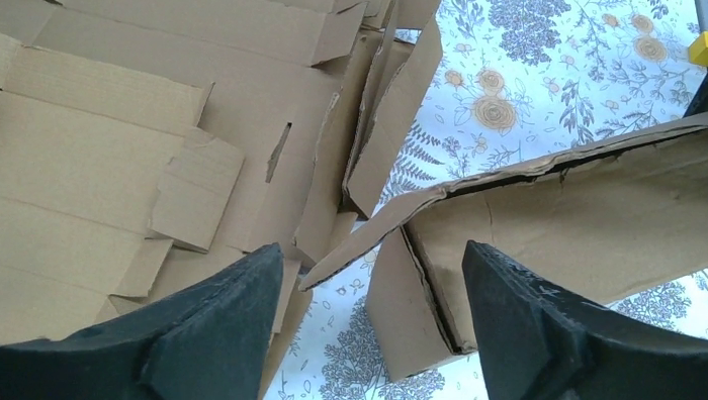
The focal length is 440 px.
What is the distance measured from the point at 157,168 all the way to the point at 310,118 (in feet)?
0.441

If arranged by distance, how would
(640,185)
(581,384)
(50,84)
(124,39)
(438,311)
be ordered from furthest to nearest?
(124,39)
(50,84)
(640,185)
(438,311)
(581,384)

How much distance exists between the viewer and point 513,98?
434 millimetres

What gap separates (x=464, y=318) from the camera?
157 millimetres

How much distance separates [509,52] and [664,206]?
328 mm

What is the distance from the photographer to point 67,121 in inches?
15.19

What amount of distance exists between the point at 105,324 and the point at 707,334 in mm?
430

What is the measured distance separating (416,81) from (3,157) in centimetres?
35.0

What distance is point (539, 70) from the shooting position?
45.3 cm

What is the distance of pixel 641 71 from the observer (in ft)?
1.501

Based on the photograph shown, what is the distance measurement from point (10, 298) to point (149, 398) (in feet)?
1.116

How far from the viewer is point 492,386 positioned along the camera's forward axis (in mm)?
107

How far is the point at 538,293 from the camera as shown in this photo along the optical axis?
9.4 cm

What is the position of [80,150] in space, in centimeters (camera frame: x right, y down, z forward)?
(-23.0, -4.2, 37.6)

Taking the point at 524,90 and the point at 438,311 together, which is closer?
the point at 438,311

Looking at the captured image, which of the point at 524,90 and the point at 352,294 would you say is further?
the point at 524,90

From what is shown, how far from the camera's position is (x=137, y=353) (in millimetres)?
62

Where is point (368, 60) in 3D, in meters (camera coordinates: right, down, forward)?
(0.012, -0.111, 0.343)

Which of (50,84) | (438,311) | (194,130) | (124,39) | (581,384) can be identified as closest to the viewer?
(581,384)

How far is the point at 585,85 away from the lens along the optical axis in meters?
0.446

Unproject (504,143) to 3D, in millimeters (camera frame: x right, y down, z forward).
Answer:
(145, -54, 410)

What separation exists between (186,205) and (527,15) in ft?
1.380

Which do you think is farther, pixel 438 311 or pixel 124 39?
pixel 124 39
